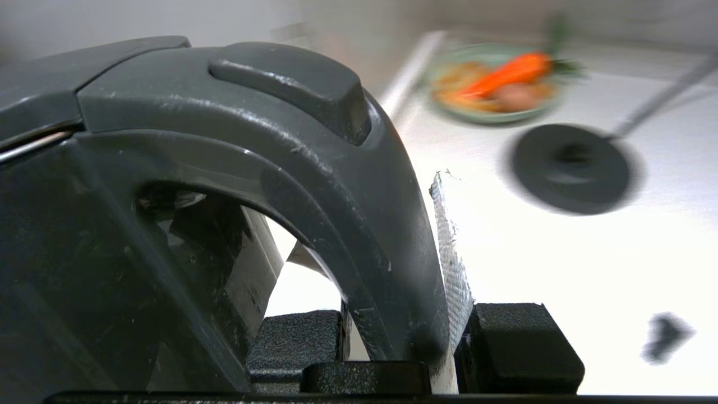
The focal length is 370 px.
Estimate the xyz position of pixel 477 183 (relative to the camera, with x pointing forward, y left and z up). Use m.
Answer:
(0.443, -0.141, 0.032)

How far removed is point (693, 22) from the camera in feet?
1.442

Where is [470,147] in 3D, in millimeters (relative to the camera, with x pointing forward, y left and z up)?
(485, -145, 83)

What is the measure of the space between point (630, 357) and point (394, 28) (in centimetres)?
55.9

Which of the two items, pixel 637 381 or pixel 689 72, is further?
pixel 689 72

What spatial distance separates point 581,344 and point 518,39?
0.508m

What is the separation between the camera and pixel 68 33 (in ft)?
1.590

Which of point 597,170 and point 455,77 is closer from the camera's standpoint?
point 597,170

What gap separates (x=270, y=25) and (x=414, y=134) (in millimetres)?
292

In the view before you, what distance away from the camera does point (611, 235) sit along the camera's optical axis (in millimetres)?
378

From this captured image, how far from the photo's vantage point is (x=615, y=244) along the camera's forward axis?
1.221 feet

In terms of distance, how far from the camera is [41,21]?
466mm

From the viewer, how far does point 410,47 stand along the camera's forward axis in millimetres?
630

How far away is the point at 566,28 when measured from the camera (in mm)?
581

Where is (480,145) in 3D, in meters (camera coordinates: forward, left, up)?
(0.485, -0.159, 0.085)

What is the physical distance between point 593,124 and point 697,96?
0.117 meters

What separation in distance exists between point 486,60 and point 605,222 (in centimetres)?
32.0

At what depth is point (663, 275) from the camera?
0.345 metres

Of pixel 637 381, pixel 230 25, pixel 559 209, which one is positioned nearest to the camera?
pixel 637 381

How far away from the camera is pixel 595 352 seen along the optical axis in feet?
1.006

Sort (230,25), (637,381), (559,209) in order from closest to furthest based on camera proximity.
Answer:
(637,381), (559,209), (230,25)

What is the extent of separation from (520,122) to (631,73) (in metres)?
0.182

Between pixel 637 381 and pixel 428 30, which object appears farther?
pixel 428 30
